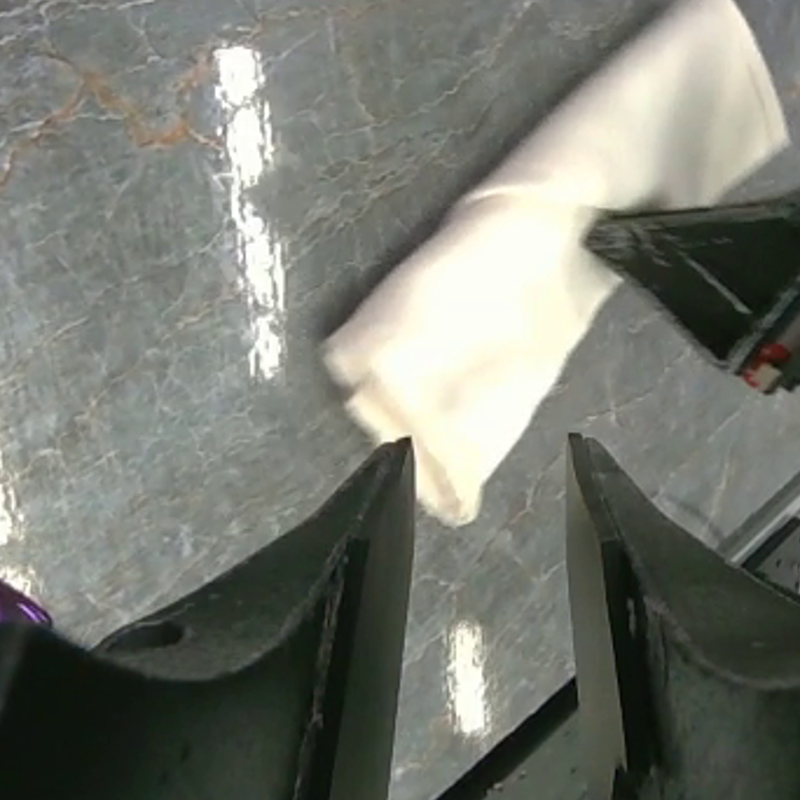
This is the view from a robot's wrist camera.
Prompt: Is the cloth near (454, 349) to the gripper's left or to its right? Answer in a sentence.
Response: The cloth lies to the gripper's left.

Prompt: Along the gripper's pointing direction, how far is the fingertip plane from the cloth? Answer in a sentence.
Response: Along where the gripper points, the separation between its tips and the cloth is 12.5 centimeters.

